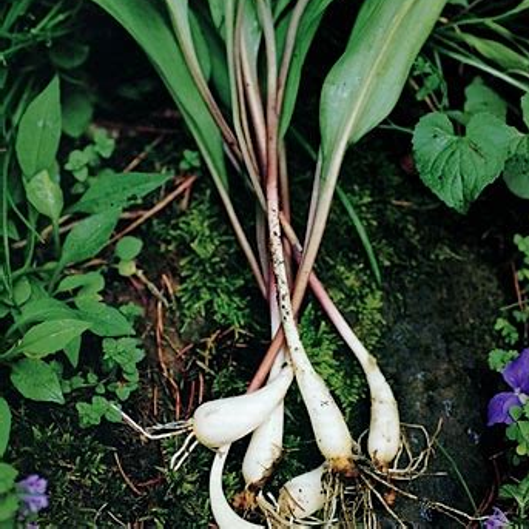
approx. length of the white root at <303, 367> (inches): 5
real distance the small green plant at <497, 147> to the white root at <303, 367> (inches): 5
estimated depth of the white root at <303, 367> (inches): 25
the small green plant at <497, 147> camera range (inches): 26
